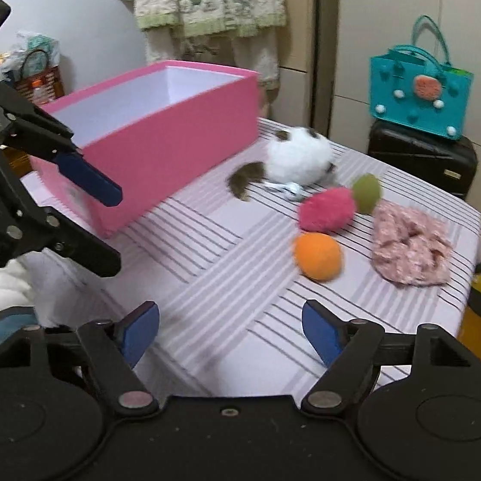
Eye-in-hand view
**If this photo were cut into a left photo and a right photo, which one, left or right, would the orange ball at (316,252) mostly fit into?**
right

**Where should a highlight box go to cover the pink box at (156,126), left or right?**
left

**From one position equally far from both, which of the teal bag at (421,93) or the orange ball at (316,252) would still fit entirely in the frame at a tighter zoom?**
the orange ball

